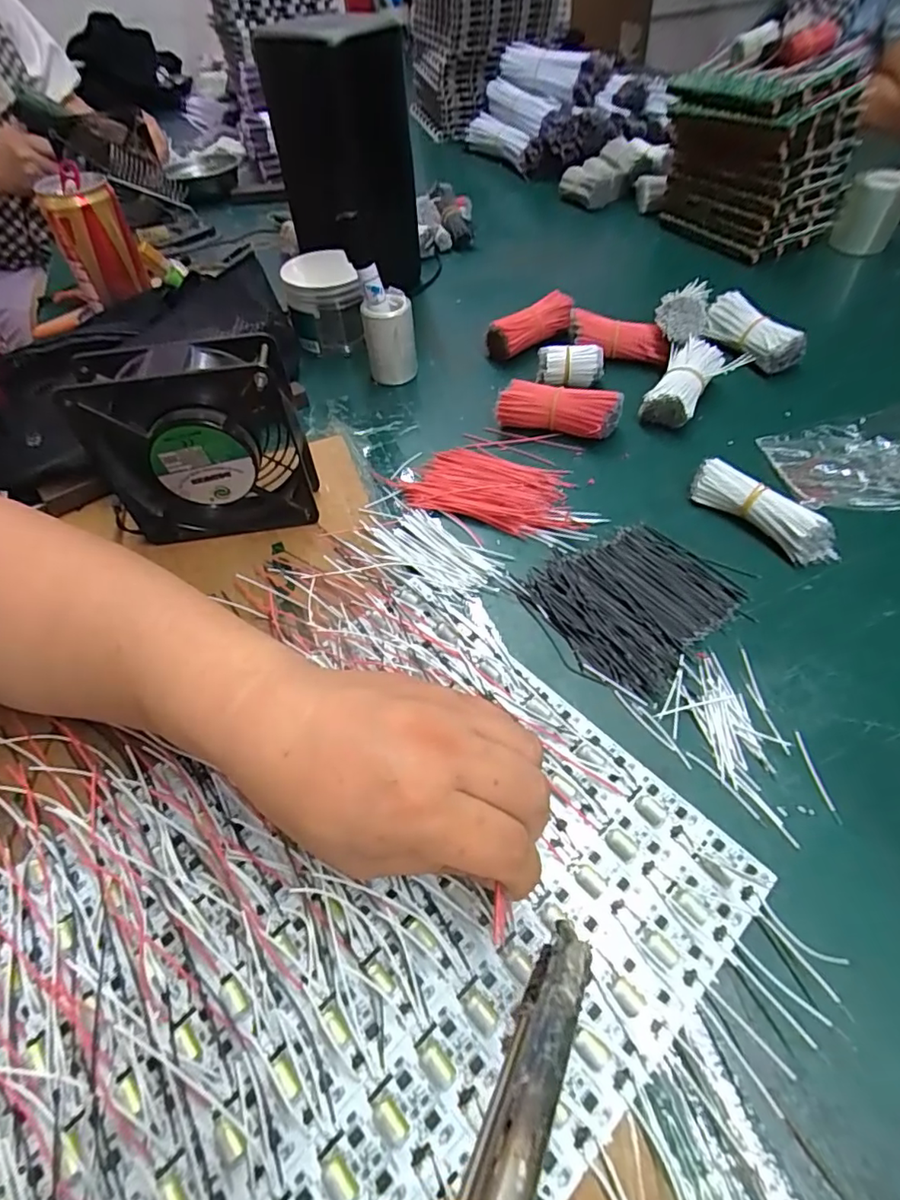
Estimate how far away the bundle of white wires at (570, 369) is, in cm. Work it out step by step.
Opposite edges: (538, 366), (604, 366)
Physical size: about 5.6 cm
Apparent size = 604 - 538 = 66 px
Focal length: about 560 px
Depth = focal length * physical size / apparent size = 560 * 5.6 / 66 = 47.5 cm
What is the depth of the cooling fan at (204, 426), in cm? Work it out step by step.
Opposite edges: (86, 454), (301, 424)
Physical size: about 14.2 cm
Apparent size = sqrt((301 - 86)^2 + (454 - 424)^2) = 217 px
Depth = focal length * physical size / apparent size = 560 * 14.2 / 217 = 36.6 cm
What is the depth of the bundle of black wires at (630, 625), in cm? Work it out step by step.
Opposite edges: (529, 573), (668, 691)
Physical size: about 11.2 cm
Apparent size = sqrt((668 - 529)^2 + (691 - 573)^2) = 182 px
Depth = focal length * physical size / apparent size = 560 * 11.2 / 182 = 34.5 cm
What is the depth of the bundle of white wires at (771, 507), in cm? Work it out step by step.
Opposite edges: (694, 477), (838, 556)
Physical size: about 10.9 cm
Apparent size = sqrt((838 - 694)^2 + (556 - 477)^2) = 164 px
Depth = focal length * physical size / apparent size = 560 * 10.9 / 164 = 37.2 cm
